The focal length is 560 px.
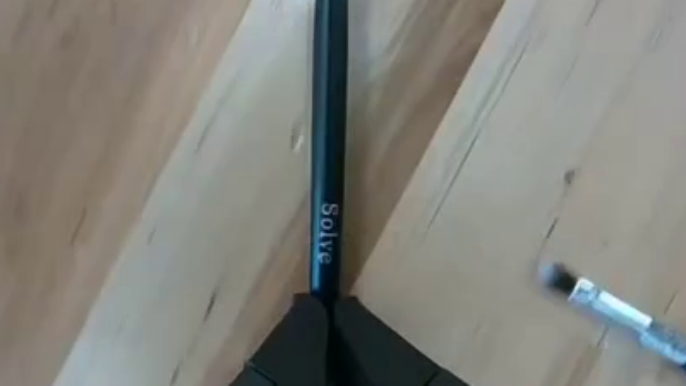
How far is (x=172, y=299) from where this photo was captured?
0.324ft

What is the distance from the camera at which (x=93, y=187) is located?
3.73 inches

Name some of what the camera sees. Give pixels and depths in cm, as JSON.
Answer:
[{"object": "black stick", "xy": [326, 174], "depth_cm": 9.9}]

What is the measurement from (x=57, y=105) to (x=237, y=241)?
0.039m

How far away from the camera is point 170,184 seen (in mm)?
98

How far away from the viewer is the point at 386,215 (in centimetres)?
10.6

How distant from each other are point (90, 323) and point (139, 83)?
44 millimetres

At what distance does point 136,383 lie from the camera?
0.322 ft

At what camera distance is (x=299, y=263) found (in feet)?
0.339

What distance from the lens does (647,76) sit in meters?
0.116

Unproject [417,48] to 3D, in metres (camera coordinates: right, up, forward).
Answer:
(0.013, 0.026, 0.106)

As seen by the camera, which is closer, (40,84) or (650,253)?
(40,84)

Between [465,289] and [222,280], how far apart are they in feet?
0.155

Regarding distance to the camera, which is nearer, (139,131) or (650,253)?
(139,131)

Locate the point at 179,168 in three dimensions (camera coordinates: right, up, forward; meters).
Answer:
(-0.030, 0.004, 0.098)

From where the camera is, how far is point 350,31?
10.3cm
